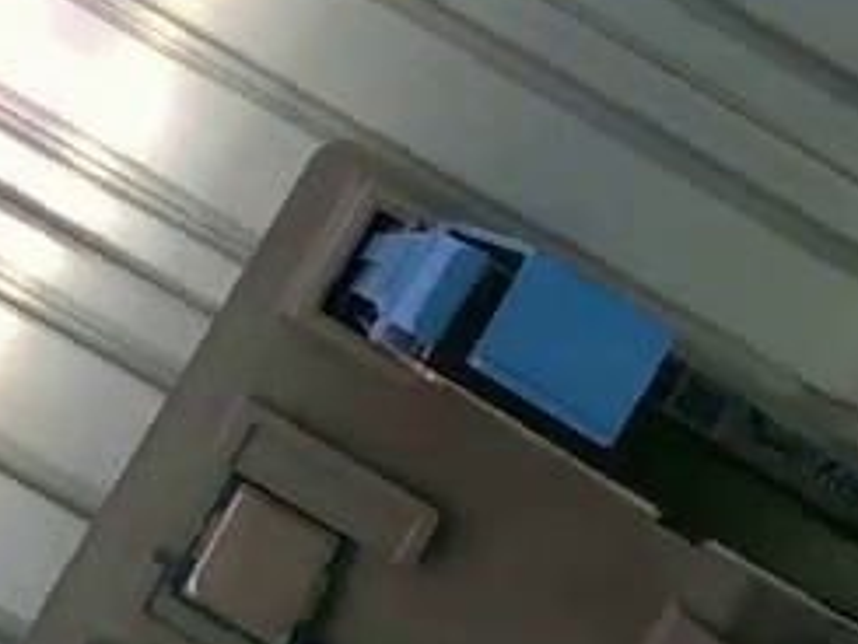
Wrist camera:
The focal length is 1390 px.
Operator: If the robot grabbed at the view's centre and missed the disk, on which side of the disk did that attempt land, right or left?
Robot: left
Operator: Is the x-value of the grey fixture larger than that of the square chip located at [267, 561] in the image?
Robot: yes
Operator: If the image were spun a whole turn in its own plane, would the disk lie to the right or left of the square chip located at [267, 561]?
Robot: right
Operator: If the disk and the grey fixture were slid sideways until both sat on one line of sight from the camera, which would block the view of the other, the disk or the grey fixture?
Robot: the disk
